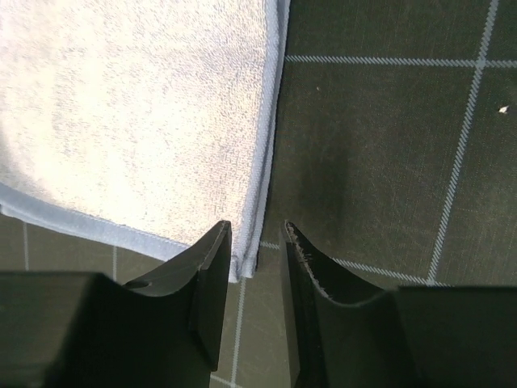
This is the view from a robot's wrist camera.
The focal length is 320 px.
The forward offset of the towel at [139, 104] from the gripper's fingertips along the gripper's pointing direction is 10.0 centimetres.
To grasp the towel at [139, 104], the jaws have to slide left.
